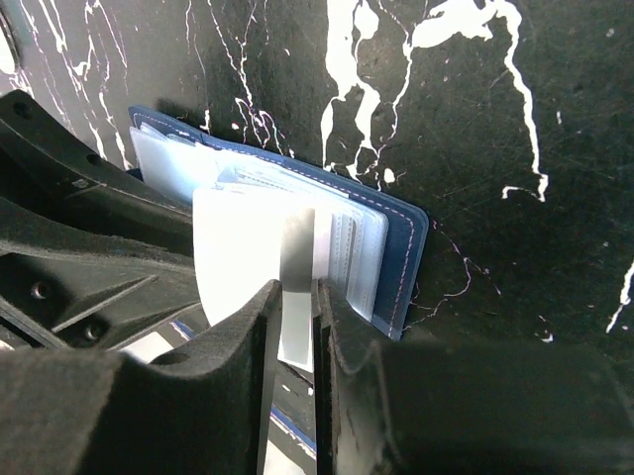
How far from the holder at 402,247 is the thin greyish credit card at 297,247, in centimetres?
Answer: 4.0 centimetres
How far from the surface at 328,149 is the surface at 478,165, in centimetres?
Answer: 5.0 centimetres
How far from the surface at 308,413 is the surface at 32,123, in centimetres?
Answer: 21.8 centimetres
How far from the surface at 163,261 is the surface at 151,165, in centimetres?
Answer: 5.3 centimetres
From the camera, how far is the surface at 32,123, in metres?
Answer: 0.162 metres
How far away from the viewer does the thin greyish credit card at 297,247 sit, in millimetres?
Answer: 146 millimetres
